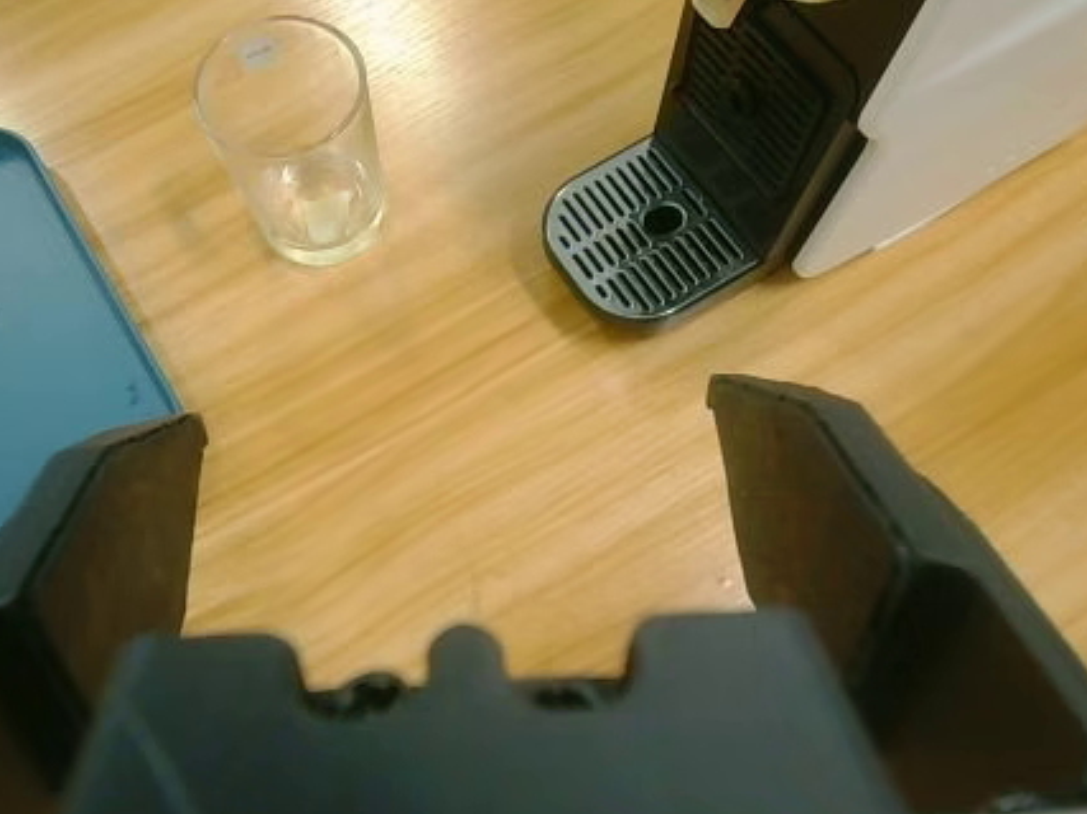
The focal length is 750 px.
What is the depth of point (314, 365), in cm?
36.2
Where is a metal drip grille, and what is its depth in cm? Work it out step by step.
Position in the image: (630, 232)
Edges: (585, 173), (690, 304)
Size in the image = √((690 - 585)² + (304 - 173)²) = 168 px
Actual size ≈ 8.1 cm
Distance from the camera = focal length × actual size / size in the image = 750 × 8.1 / 168 = 36.2 cm
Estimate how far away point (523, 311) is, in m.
0.363
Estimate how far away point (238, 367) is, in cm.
36.4
